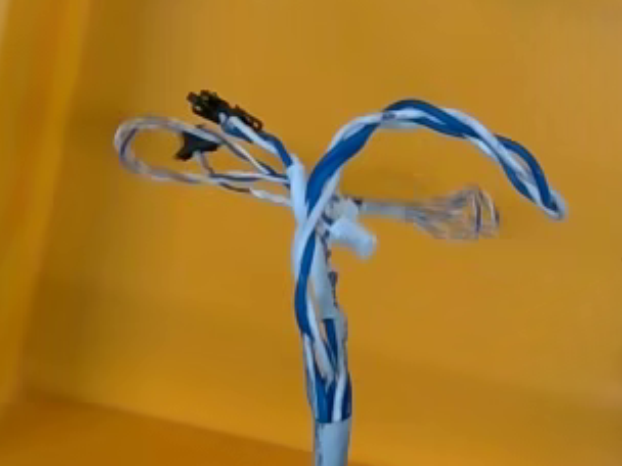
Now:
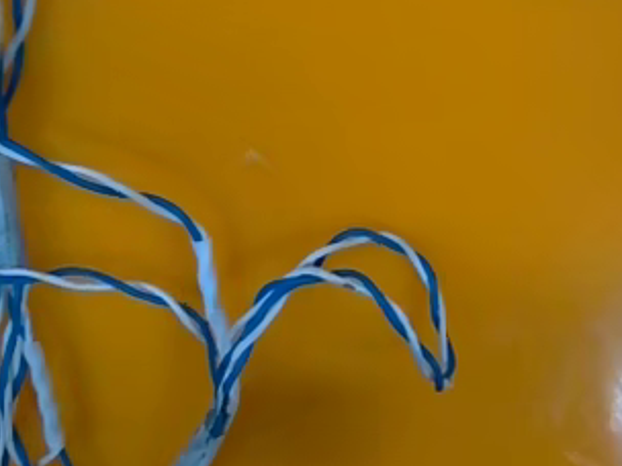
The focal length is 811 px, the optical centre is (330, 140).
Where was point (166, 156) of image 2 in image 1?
[385, 165]
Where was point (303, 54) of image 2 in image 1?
[445, 143]
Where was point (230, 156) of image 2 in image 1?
[407, 172]
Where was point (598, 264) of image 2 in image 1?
[531, 257]
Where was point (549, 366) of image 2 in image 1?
[502, 297]
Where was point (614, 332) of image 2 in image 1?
[531, 289]
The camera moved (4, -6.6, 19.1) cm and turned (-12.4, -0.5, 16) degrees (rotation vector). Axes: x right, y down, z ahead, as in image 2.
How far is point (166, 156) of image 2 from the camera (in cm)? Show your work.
Same point in image 1: (385, 165)
Lens distortion: small
Corrected for the turn = (385, 165) rotated by (12.4, 0.5, -16) degrees = (373, -28)
Shift in x = 373 - 166 = 207 px
Pixels from centre = 373 - 330 = 43 px
Depth = (focal length · move right - pixels from centre · move ahead) / shift = (811 · 4 - 43 · 19.1) / 207 = (3244 - 821.3) / 207 = 2422.7 / 207 = 11.7 cm
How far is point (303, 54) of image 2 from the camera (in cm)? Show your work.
Same point in image 1: (445, 143)
Lens distortion: small
Corrected for the turn = (445, 143) rotated by (12.4, 0.5, -16) degrees = (427, -67)
Shift in x = 427 - 303 = 124 px
Pixels from centre = 427 - 330 = 97 px
Depth = (focal length · move right - pixels from centre · move ahead) / shift = (811 · 4 - 97 · 19.1) / 124 = (3244 - 1852.7) / 124 = 1391.3 / 124 = 11.2 cm
